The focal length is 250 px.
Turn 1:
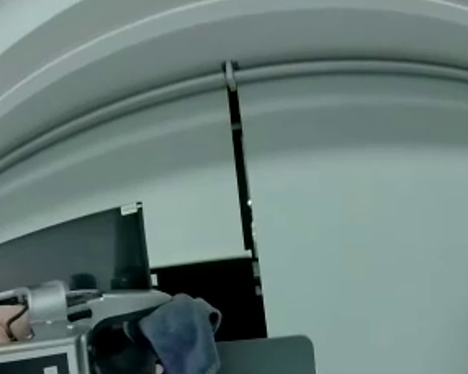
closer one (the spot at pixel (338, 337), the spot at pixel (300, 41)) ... the spot at pixel (338, 337)
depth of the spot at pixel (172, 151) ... 31.6 inches
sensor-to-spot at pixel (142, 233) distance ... 10.9 inches
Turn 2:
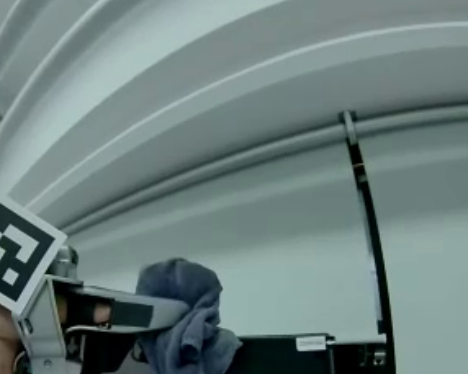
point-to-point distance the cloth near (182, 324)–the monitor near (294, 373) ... 4.1 inches
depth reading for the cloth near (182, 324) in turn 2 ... 7.5 inches
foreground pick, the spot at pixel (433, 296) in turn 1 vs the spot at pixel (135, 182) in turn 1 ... the spot at pixel (433, 296) in turn 1
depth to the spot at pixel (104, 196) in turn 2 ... 42.1 inches
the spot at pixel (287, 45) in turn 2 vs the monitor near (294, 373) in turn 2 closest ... the monitor near (294, 373) in turn 2
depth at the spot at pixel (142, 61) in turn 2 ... 32.8 inches
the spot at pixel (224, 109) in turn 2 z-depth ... 27.9 inches
